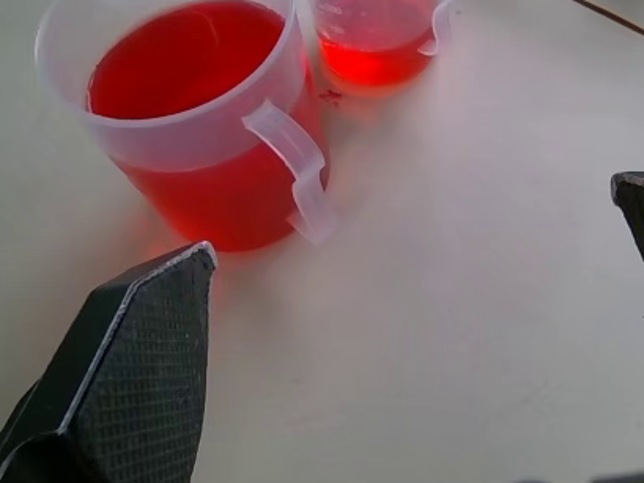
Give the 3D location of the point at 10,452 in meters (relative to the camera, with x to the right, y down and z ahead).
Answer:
(-0.029, 0.020, 0.061)

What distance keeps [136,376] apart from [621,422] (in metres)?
0.213

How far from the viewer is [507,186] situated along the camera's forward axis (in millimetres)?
278

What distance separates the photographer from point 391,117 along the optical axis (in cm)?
29.7

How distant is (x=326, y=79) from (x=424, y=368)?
0.491 feet

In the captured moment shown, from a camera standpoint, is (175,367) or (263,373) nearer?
(175,367)

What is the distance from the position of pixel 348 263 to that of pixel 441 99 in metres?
0.097

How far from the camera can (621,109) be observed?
0.943ft

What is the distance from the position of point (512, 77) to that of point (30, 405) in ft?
0.932

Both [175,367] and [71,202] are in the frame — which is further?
[71,202]

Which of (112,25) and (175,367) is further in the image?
(112,25)

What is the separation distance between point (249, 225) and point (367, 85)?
3.93 inches

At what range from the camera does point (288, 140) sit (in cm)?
21.7

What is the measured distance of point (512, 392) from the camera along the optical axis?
24.0 centimetres

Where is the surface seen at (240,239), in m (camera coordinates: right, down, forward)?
(-0.034, -0.001, 0.266)

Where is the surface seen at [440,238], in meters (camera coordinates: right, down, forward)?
(0.052, -0.002, 0.270)

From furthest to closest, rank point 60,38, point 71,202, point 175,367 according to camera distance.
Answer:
point 71,202
point 60,38
point 175,367

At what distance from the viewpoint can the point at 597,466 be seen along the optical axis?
0.226m

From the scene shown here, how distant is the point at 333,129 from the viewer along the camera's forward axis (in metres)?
0.296

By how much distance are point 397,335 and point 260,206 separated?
0.076 meters

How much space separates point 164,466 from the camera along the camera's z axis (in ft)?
0.252

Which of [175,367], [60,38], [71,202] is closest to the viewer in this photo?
[175,367]

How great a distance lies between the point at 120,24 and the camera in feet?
0.780
